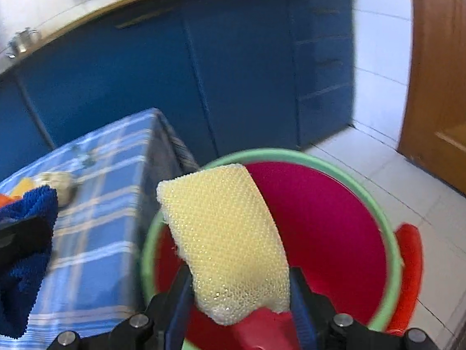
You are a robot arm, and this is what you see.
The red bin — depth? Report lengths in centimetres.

32

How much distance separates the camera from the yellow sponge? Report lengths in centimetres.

11

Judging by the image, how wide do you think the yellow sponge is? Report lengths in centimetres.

5

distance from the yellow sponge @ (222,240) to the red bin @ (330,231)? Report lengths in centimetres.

24

